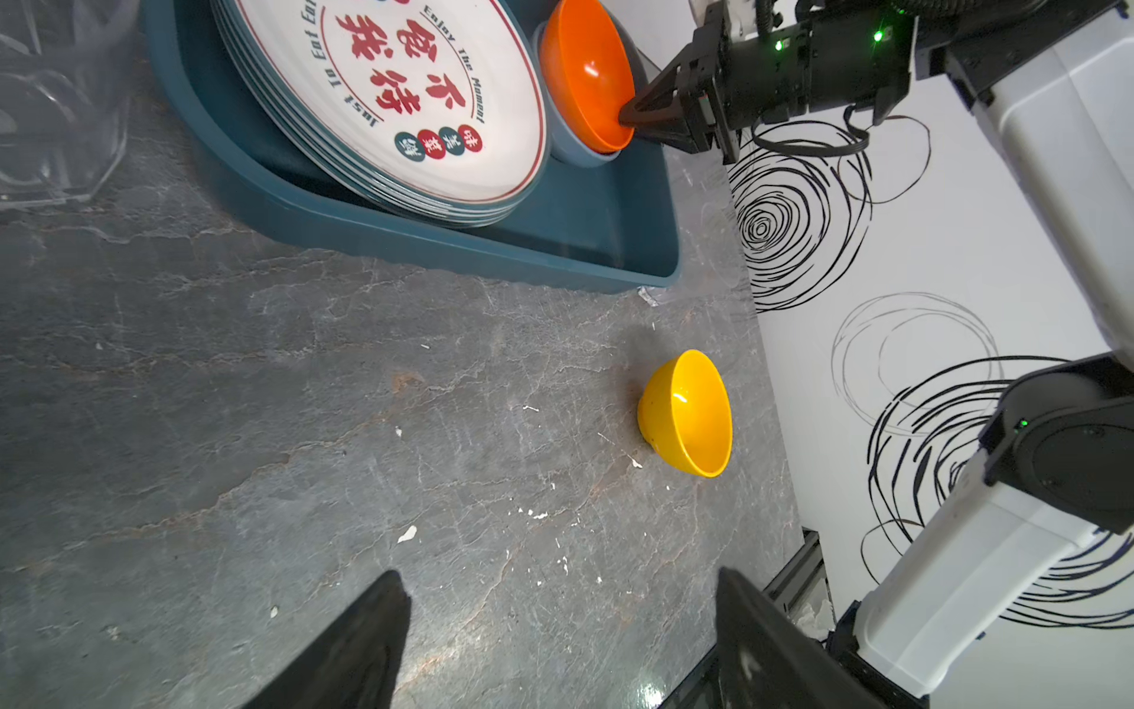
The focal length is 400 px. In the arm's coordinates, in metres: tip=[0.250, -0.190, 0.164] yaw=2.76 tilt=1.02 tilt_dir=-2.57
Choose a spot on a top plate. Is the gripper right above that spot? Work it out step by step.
Top plate: at (419, 90)
Where the gripper would land: (346, 537)
Gap right in the picture ~ -0.003 m
Gap up in the picture ~ 0.251 m
Picture right, in the arm's axes = (cos(yaw), sin(yaw)) = (cos(2.76), sin(2.76)) = (-0.928, 0.372)
Picture up, in the arm's axes = (-sin(yaw), cos(yaw)) = (-0.372, -0.928)
Move = gap right * picture right + gap up * picture up = -0.003 * (-0.928, 0.372) + 0.251 * (-0.372, -0.928) = (-0.091, -0.234) m
Target = tip + move = (0.250, -0.190) + (-0.091, -0.234) = (0.159, -0.424) m
Length of the move = sqrt((-0.091)**2 + (-0.234)**2) = 0.251 m
Lined up (within 0.02 m)? 0.251 >= 0.02, so no
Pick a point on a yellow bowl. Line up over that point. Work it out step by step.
Yellow bowl: at (691, 382)
Where the gripper would land: (346, 537)
Gap right in the picture ~ 0.299 m
Gap up in the picture ~ 0.120 m
Picture right, in the arm's axes = (cos(yaw), sin(yaw)) = (cos(2.76), sin(2.76)) = (-0.928, 0.372)
Picture up, in the arm's axes = (-sin(yaw), cos(yaw)) = (-0.372, -0.928)
Move = gap right * picture right + gap up * picture up = 0.299 * (-0.928, 0.372) + 0.120 * (-0.372, -0.928) = (-0.322, 0.000) m
Target = tip + move = (0.250, -0.190) + (-0.322, 0.000) = (-0.072, -0.190) m
Length of the move = sqrt((-0.322)**2 + 0.000**2) = 0.322 m
Already lined up (within 0.02 m)? 0.322 >= 0.02, so no
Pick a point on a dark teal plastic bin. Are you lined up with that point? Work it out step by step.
Dark teal plastic bin: at (588, 234)
Where the gripper would land: (346, 537)
Gap right in the picture ~ 0.180 m
Gap up in the picture ~ 0.246 m
Picture right, in the arm's axes = (cos(yaw), sin(yaw)) = (cos(2.76), sin(2.76)) = (-0.928, 0.372)
Picture up, in the arm's axes = (-sin(yaw), cos(yaw)) = (-0.372, -0.928)
Move = gap right * picture right + gap up * picture up = 0.180 * (-0.928, 0.372) + 0.246 * (-0.372, -0.928) = (-0.259, -0.161) m
Target = tip + move = (0.250, -0.190) + (-0.259, -0.161) = (-0.009, -0.351) m
Length of the move = sqrt((-0.259)**2 + (-0.161)**2) = 0.305 m
Lined up (within 0.02 m)? 0.305 >= 0.02, so no
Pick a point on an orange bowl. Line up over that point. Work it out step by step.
Orange bowl: at (585, 62)
Where the gripper would land: (346, 537)
Gap right in the picture ~ 0.129 m
Gap up in the picture ~ 0.366 m
Picture right, in the arm's axes = (cos(yaw), sin(yaw)) = (cos(2.76), sin(2.76)) = (-0.928, 0.372)
Picture up, in the arm's axes = (-sin(yaw), cos(yaw)) = (-0.372, -0.928)
Move = gap right * picture right + gap up * picture up = 0.129 * (-0.928, 0.372) + 0.366 * (-0.372, -0.928) = (-0.256, -0.292) m
Target = tip + move = (0.250, -0.190) + (-0.256, -0.292) = (-0.006, -0.482) m
Length of the move = sqrt((-0.256)**2 + (-0.292)**2) = 0.388 m
Already lined up (within 0.02 m)? 0.388 >= 0.02, so no
